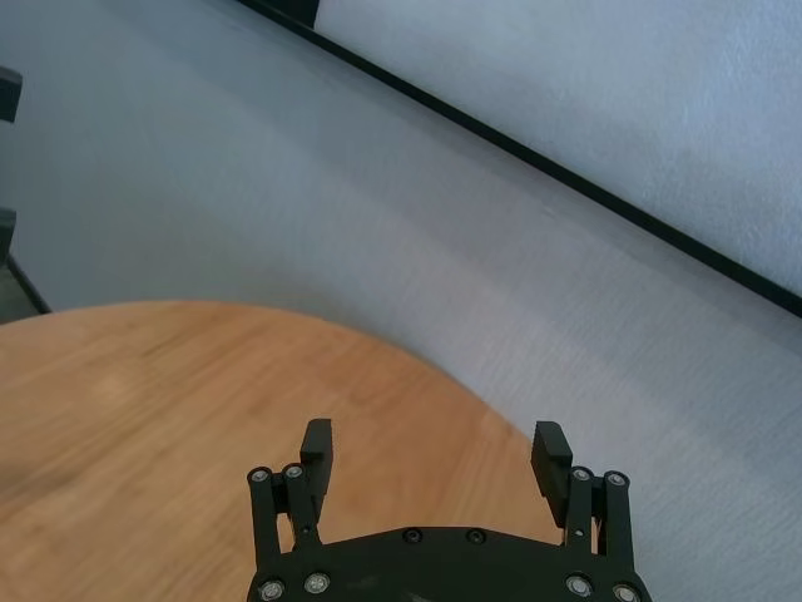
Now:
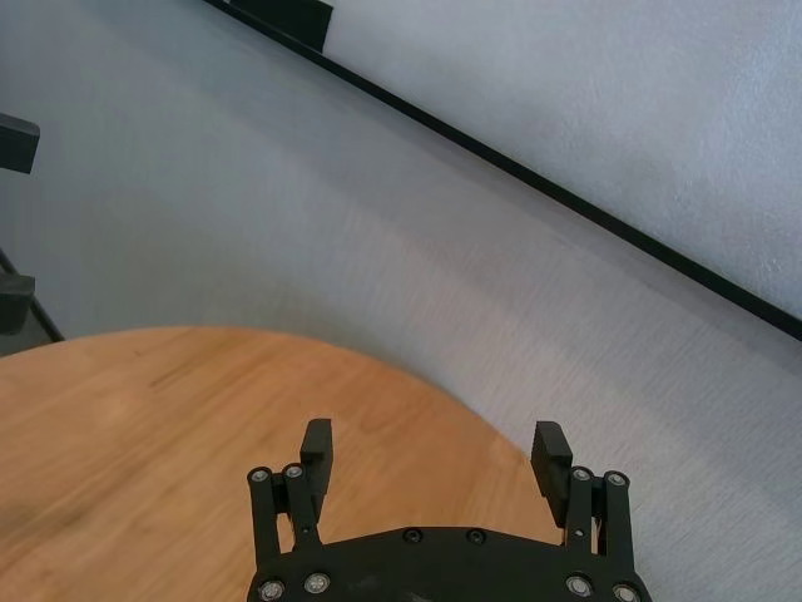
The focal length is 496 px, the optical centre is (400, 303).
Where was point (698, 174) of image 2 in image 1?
[682, 143]
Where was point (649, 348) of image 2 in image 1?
[635, 318]
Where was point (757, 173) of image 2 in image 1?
[740, 141]
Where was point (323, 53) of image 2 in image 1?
[315, 29]
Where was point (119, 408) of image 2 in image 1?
[112, 376]
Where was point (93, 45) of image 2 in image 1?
[86, 27]
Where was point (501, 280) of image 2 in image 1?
[491, 254]
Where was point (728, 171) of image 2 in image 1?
[712, 139]
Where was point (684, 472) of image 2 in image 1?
[669, 441]
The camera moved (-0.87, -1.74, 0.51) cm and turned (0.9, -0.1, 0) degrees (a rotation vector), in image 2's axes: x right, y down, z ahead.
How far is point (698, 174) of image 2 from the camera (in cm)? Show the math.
Same point in image 1: (682, 143)
Lens distortion: small
Without the rotation = (682, 143) rotated by (-0.9, 0.1, 0) degrees = (682, 151)
Shift in y = 151 − 174 = -23 px
Pixels from centre = 151 − 303 = -152 px
Depth = (focal length × move down − pixels from centre × move ahead) ÷ shift = (496 × (-1.74) − (-152) × 0.51) ÷ (-23) = (-863.04 − (-77.52)) ÷ (-23) = -785.52 ÷ (-23) = 34.2 cm
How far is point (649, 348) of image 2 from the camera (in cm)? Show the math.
Same point in image 1: (635, 318)
Lens distortion: small
Without the rotation = (635, 318) rotated by (-0.9, 0.1, 0) degrees = (636, 326)
Shift in y = 326 − 348 = -22 px
Pixels from centre = 326 − 303 = 23 px
Depth = (focal length × move down − pixels from centre × move ahead) ÷ shift = (496 × (-1.74) − 23 × 0.51) ÷ (-22) = (-863.04 − 11.73) ÷ (-22) = -874.77 ÷ (-22) = 39.8 cm
